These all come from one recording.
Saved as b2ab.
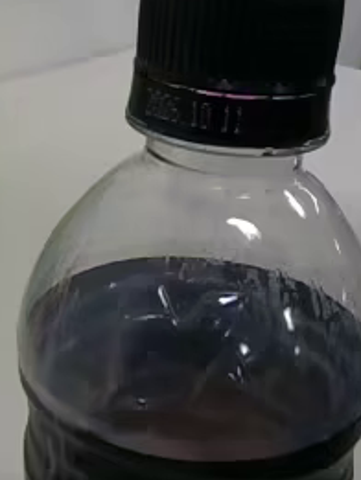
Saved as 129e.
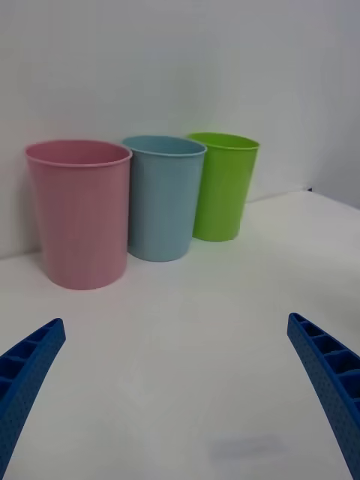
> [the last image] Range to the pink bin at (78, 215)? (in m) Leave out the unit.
0.441
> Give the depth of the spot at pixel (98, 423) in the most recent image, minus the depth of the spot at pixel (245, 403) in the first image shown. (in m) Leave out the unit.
0.214
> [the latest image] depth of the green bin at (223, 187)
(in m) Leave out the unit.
0.632
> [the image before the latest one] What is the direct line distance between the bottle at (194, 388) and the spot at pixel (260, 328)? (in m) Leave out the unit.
0.014
